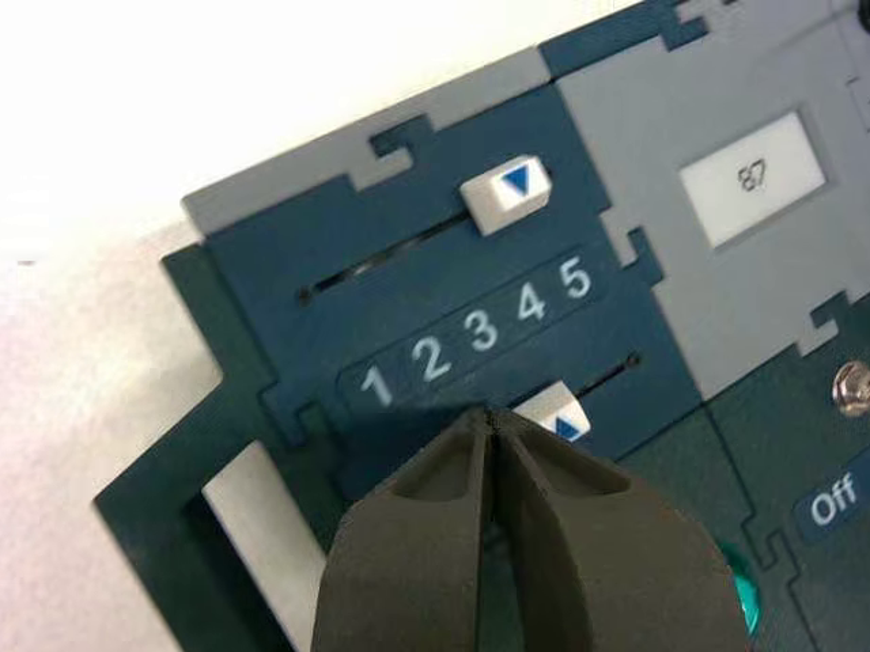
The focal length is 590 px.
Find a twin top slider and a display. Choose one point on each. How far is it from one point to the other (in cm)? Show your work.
Twin top slider: at (507, 194), depth ≈ 13.8 cm
Display: at (755, 178), depth ≈ 17.5 cm
Gap in the image plane ≈ 7.9 cm
Depth gap = 17.5 - 13.8 = 3.7 cm
Distance = sqrt(gap in the image plane^2 + depth gap^2) = sqrt(7.9^2 + 3.7^2) = 8.7 cm
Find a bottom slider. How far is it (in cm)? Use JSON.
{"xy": [559, 409], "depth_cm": 14.9}
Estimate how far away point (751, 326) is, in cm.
17.3
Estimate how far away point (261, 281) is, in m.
0.14
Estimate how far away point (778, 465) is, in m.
0.17
